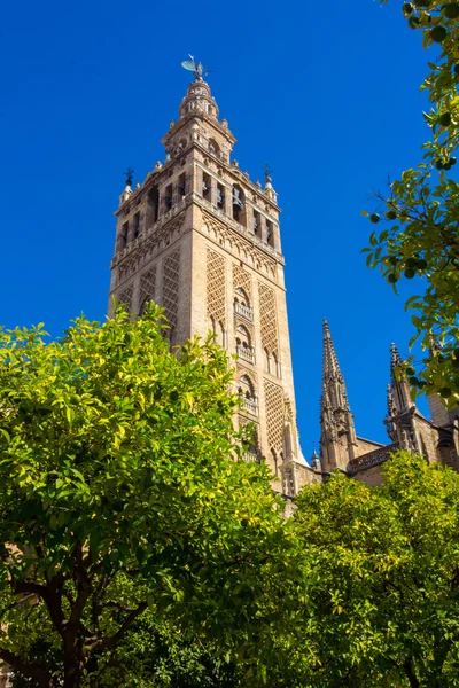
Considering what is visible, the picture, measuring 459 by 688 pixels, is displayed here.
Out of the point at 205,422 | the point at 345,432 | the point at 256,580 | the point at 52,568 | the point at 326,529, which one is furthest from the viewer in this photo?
the point at 345,432

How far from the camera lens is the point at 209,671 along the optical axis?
14.1 metres

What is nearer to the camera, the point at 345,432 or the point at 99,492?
the point at 99,492

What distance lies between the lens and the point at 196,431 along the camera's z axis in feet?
30.5

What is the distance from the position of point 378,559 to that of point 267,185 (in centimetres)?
3457

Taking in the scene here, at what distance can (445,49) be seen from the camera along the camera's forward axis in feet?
17.2

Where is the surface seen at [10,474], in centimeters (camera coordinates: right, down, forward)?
(-257, 153, 736)

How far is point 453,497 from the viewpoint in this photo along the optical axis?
14.6m

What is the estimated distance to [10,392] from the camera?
7926 millimetres

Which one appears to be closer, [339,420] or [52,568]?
[52,568]

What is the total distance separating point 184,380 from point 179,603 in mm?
3084

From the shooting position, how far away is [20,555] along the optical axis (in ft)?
24.1

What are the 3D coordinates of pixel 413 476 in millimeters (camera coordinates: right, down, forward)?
(4432, 3189, 15055)

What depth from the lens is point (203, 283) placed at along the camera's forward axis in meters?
31.6

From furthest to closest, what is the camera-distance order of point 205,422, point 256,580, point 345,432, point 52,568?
point 345,432, point 205,422, point 256,580, point 52,568

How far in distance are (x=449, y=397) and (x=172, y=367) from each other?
520cm

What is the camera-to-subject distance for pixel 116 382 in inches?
340

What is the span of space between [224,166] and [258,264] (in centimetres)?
675

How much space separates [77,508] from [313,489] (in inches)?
377

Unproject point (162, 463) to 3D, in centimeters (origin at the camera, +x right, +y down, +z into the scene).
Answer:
(-85, 152, 793)

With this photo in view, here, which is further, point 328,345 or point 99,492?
point 328,345

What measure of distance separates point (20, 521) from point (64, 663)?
243cm

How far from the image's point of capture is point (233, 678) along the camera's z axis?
13953 millimetres
